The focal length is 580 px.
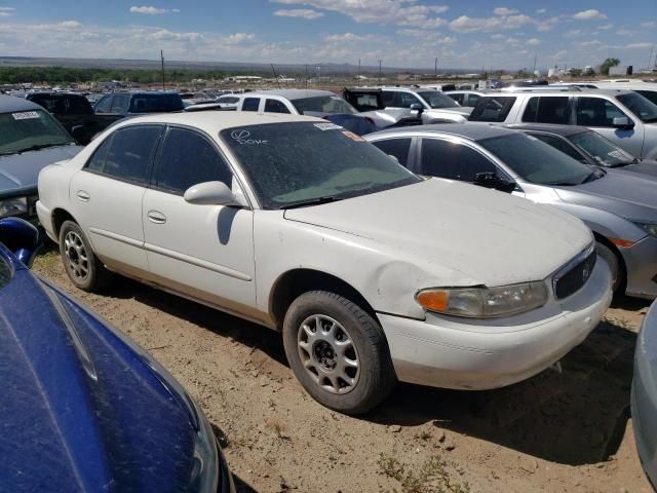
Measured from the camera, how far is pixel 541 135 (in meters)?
6.50

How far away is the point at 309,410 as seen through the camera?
130 inches

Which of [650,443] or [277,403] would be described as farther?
[277,403]

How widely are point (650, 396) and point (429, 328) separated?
95cm

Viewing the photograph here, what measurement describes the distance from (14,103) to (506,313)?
741cm

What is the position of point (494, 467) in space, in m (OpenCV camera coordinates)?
(0.81, 1.08, 2.82)

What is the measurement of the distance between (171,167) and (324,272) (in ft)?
5.18

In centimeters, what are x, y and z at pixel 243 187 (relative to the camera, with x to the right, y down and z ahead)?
(-52, -36, 351)

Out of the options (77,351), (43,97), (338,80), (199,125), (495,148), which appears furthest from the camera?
(338,80)

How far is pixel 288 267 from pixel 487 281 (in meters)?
1.08

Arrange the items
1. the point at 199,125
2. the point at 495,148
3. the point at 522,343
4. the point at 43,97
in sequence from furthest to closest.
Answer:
the point at 43,97 → the point at 495,148 → the point at 199,125 → the point at 522,343

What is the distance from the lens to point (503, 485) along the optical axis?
270cm

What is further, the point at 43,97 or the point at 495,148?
the point at 43,97

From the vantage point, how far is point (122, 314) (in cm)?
465

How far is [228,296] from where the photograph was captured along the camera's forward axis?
3639 mm

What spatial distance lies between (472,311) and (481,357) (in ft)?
0.71

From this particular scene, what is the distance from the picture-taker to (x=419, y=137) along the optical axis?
5.78m

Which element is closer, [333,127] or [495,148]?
[333,127]

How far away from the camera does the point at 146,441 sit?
5.58 ft

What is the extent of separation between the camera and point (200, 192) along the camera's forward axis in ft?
11.0

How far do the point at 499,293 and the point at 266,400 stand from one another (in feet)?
4.95

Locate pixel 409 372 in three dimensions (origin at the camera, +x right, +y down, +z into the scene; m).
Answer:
(0.40, 0.63, 2.90)

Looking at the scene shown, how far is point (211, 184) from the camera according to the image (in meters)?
3.40
